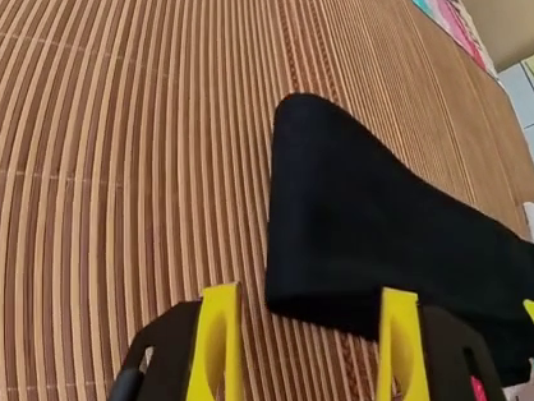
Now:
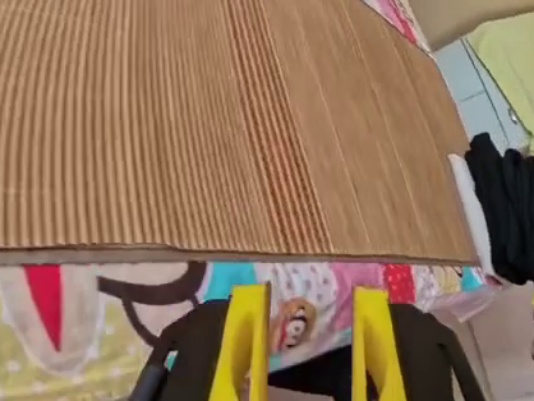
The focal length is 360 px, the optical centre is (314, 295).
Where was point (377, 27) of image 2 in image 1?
[447, 48]
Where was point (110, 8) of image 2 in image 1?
[109, 15]
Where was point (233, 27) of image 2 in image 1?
[290, 46]
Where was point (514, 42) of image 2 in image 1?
out of view
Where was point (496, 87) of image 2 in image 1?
out of view
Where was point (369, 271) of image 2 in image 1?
hidden
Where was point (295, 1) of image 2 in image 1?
[364, 15]
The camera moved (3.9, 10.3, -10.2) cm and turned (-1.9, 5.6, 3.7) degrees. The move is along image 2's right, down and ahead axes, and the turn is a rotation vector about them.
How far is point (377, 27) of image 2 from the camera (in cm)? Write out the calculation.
Same point in image 1: (447, 48)
Lens distortion: too large to triangulate
Depth ≈ 80.0 cm
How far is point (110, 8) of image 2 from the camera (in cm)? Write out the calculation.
Same point in image 1: (109, 15)
Lens distortion: too large to triangulate
Depth ≈ 25.1 cm
